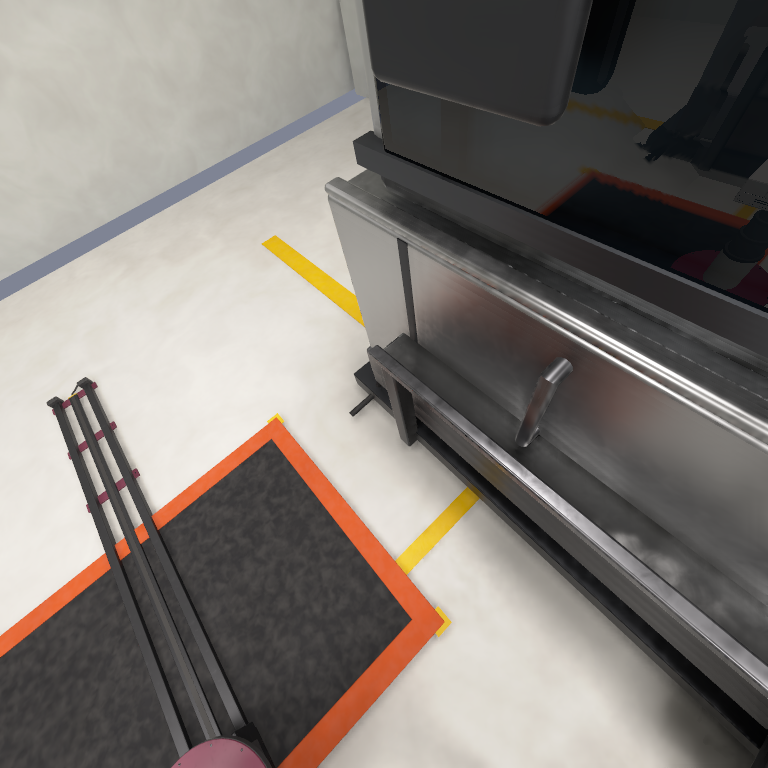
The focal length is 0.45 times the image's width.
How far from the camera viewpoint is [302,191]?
11.649ft

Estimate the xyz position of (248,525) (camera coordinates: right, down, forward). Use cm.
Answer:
(-70.6, 73.7, 188.8)

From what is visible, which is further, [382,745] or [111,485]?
[111,485]

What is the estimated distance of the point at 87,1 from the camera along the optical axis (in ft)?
9.449

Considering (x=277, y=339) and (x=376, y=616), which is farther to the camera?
(x=277, y=339)

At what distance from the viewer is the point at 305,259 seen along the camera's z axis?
297.8 cm

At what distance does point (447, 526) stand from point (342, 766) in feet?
3.168

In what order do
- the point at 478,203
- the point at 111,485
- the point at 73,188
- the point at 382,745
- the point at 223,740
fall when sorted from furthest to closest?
the point at 73,188 → the point at 111,485 → the point at 382,745 → the point at 223,740 → the point at 478,203

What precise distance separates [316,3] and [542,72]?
5090 mm

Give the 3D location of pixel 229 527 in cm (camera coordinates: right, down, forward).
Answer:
(-80.8, 75.1, 189.7)

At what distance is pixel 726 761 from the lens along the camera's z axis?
1236 mm

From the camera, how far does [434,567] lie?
5.489ft

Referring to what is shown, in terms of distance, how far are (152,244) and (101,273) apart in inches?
20.22

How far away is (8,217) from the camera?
10.803 ft

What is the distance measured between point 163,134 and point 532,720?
5243 millimetres

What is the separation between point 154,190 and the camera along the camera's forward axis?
3.898 metres

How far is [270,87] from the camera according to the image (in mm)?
4048

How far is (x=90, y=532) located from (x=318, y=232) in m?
2.652

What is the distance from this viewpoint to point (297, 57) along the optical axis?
4050mm

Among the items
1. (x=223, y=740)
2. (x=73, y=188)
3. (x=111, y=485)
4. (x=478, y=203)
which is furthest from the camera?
(x=73, y=188)

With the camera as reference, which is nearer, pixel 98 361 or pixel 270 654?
pixel 270 654

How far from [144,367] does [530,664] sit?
2870 millimetres

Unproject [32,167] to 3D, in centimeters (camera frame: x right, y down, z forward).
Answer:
(-311.1, -191.6, 321.0)
